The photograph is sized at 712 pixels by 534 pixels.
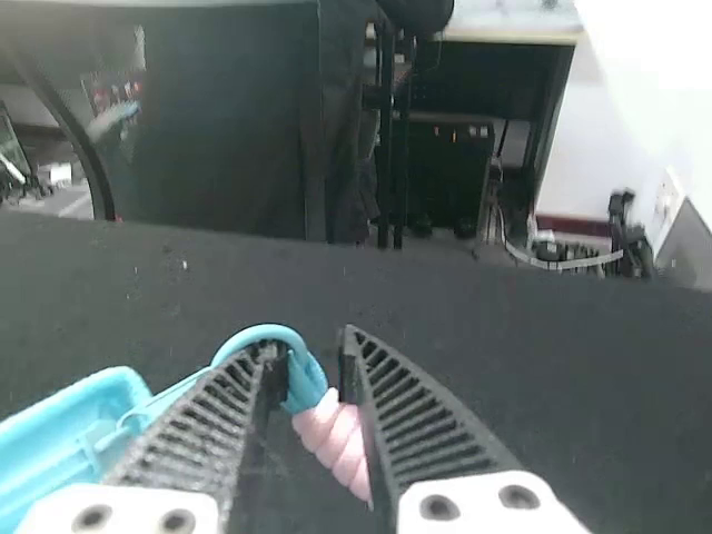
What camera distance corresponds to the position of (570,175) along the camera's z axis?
149.2 centimetres

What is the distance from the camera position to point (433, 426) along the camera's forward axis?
0.094 meters

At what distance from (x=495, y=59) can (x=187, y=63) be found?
108.3cm

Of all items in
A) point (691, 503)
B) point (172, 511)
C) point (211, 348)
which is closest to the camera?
point (172, 511)

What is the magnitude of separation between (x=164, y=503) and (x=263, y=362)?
0.152ft

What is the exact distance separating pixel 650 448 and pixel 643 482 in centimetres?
2.2

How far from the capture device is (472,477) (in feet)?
0.263

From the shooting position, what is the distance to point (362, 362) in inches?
4.56

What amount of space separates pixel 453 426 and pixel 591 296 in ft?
1.059

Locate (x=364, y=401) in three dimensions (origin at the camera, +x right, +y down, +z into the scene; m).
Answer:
(0.000, 0.028, 0.105)

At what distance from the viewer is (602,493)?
257mm

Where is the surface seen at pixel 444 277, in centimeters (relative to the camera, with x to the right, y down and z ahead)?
(6.4, 0.8, 40.6)

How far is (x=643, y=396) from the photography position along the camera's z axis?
0.304m

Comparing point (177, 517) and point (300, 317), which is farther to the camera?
point (300, 317)

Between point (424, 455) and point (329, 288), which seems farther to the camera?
point (329, 288)

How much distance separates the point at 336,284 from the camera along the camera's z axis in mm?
405

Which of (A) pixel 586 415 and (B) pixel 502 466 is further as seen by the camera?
(A) pixel 586 415

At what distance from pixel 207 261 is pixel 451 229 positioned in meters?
1.282

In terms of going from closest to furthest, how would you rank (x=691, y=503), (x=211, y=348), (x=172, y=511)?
(x=172, y=511) < (x=691, y=503) < (x=211, y=348)

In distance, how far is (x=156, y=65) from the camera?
65.8 cm

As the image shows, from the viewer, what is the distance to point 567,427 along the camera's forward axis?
0.948 feet

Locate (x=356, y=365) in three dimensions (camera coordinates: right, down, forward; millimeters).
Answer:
(-2, 23, 116)

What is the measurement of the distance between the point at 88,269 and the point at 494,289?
34.7 cm
